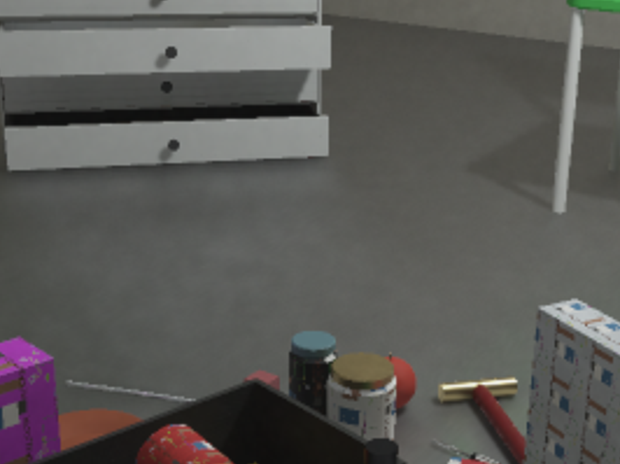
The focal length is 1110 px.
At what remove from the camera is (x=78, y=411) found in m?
1.49

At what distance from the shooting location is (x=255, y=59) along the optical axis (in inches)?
101.99

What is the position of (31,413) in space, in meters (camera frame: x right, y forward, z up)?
(-0.296, 1.194, -0.194)

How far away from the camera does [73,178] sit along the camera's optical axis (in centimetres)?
255.2

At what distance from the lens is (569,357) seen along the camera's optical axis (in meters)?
1.13

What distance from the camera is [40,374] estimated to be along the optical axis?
1.19 metres

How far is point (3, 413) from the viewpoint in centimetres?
117.1

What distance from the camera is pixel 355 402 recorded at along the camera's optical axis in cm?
136.4

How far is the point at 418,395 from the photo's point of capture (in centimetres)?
158.4

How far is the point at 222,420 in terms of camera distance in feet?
4.40
